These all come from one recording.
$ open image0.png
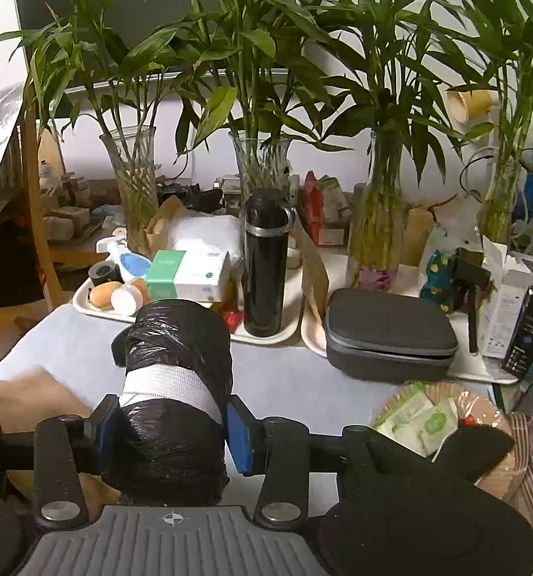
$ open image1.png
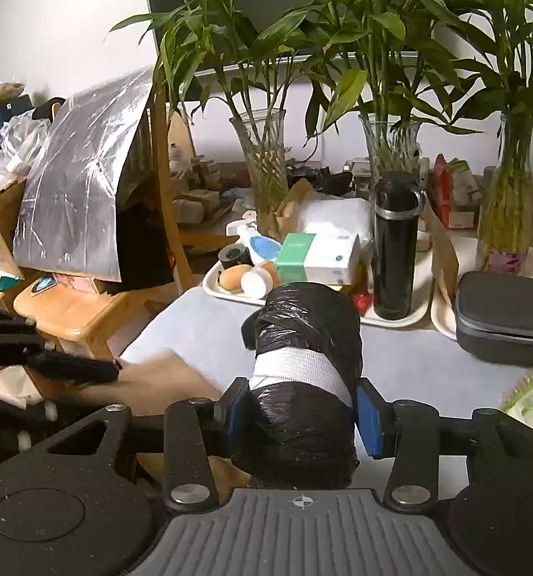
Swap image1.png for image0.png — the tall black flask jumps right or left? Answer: Left.
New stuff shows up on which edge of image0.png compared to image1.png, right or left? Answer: Right.
